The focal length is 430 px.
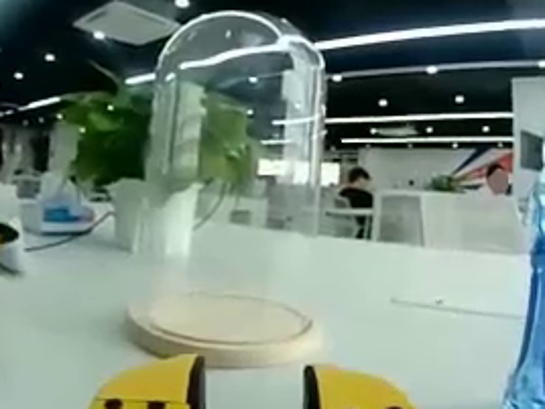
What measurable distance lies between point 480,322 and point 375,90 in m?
5.147

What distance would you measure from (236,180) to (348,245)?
82.9 cm

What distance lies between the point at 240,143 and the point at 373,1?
12.324 feet

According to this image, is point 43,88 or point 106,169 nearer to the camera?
point 106,169

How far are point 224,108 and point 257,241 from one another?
0.104 meters

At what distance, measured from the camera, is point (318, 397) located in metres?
0.092

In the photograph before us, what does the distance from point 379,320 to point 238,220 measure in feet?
0.647

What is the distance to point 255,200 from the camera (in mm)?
329

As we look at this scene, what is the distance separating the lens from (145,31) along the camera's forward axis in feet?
13.133

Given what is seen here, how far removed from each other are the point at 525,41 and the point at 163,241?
474.0 cm

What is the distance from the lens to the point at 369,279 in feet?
2.142

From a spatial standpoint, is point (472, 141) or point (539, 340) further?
point (472, 141)

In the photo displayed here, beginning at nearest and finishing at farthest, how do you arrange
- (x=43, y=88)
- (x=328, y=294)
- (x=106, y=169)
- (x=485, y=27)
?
(x=328, y=294)
(x=106, y=169)
(x=485, y=27)
(x=43, y=88)

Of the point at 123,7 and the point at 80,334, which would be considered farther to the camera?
the point at 123,7

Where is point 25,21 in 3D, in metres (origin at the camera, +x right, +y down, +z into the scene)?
(-2.784, -1.987, 3.956)

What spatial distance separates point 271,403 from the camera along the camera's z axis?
237 millimetres

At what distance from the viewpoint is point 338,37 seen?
408.2 centimetres

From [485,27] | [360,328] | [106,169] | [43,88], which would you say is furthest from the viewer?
[43,88]

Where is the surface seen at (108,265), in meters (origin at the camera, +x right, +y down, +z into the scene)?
(-0.234, 0.092, 0.588)

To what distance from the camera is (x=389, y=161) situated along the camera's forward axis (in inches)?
211.13

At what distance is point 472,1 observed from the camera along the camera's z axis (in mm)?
3247

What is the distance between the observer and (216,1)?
12.208 ft

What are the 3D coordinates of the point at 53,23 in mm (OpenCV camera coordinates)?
(-2443, -1961, 4059)
